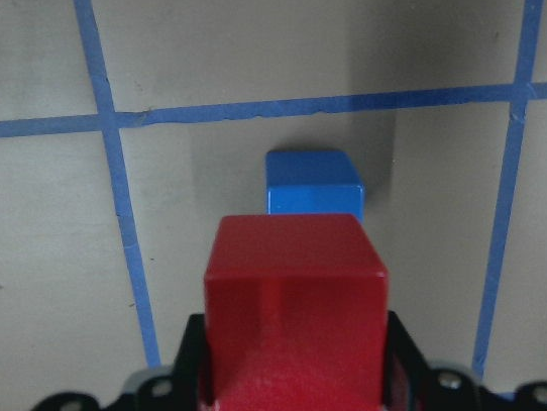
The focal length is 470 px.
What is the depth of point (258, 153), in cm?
28.0
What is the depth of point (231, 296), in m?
0.132
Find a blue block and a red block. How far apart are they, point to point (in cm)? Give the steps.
Blue block: pixel (309, 183), depth ~ 23.7 cm
Red block: pixel (296, 284), depth ~ 13.1 cm
Gap in the image plane ~ 2.9 cm
Depth gap = 23.7 - 13.1 = 10.6 cm
Distance = sqrt(gap in the image plane**2 + depth gap**2) = sqrt(2.9**2 + 10.6**2) = 11.0 cm
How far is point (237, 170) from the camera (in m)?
0.283
